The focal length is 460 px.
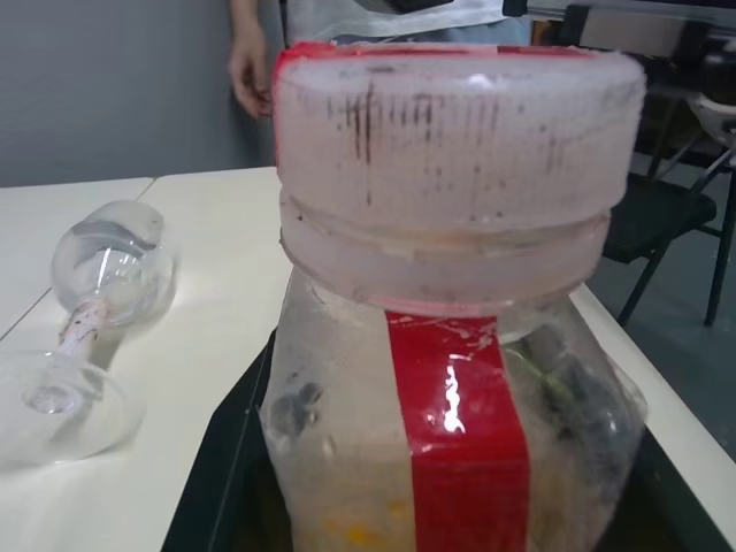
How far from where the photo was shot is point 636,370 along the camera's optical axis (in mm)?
263

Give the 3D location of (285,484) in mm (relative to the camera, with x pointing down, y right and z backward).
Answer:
(27, -11, -61)

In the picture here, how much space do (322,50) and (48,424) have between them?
0.231 m

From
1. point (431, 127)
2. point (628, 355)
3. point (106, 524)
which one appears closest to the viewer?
point (431, 127)

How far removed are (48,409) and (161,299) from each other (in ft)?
0.422

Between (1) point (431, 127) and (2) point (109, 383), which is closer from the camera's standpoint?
(1) point (431, 127)

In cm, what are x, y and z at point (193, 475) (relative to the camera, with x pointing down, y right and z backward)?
(2.6, -2.3, -6.0)

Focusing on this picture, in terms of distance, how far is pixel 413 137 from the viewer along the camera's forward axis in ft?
0.191

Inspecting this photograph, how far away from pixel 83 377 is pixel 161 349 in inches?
3.15

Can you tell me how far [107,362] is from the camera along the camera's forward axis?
27.6 centimetres

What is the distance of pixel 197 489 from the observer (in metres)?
0.058

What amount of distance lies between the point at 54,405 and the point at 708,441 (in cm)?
31.6

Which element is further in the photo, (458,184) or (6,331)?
(6,331)

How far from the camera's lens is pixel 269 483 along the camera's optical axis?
6.1 centimetres

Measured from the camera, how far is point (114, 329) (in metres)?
0.303

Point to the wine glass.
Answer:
[97,301]

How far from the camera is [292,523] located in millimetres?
63

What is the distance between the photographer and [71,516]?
19.6cm
